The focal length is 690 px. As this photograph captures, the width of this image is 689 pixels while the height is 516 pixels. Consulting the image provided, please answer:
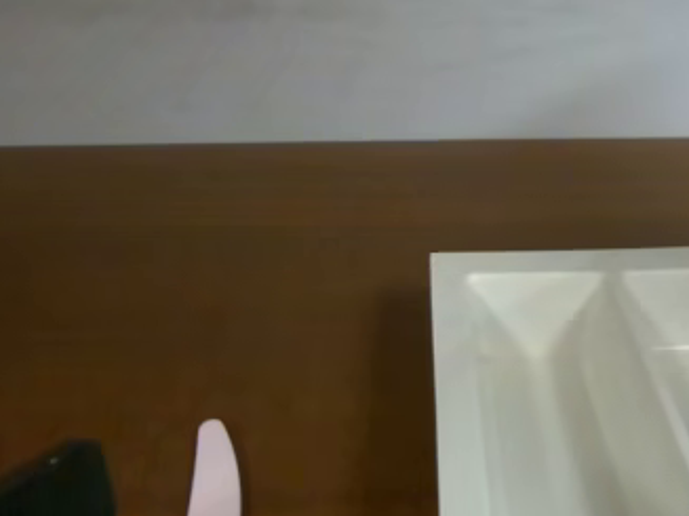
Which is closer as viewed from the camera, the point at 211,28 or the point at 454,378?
the point at 454,378

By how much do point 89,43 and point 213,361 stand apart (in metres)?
0.354

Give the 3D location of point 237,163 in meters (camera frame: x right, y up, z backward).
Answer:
(-0.090, 0.082, -0.604)

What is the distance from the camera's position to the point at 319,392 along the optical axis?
35.8 centimetres

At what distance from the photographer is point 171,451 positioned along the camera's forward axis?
0.336 metres

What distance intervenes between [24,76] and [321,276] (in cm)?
36.2

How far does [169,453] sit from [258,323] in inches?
3.87

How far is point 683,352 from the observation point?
1.157ft

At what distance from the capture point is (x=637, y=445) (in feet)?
0.926

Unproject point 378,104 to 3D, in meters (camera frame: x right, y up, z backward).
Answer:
(0.031, 0.135, -0.598)

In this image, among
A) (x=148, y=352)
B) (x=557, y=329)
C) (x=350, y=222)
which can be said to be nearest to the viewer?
(x=557, y=329)

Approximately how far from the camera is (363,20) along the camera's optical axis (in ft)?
1.842

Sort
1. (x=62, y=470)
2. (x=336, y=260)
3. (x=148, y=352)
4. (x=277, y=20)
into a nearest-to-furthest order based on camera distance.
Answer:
(x=62, y=470) → (x=148, y=352) → (x=336, y=260) → (x=277, y=20)

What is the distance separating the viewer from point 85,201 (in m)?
0.564

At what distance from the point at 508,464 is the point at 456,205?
0.785 feet

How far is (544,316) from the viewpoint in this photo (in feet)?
1.164

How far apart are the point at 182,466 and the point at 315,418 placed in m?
0.063

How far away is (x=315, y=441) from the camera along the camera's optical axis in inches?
13.04

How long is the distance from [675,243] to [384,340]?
8.50 inches

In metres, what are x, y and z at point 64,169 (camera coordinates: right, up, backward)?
(-0.236, 0.076, -0.618)

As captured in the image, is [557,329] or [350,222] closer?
[557,329]

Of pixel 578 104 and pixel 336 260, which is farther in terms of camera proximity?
pixel 578 104

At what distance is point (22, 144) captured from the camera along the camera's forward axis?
26.19 inches
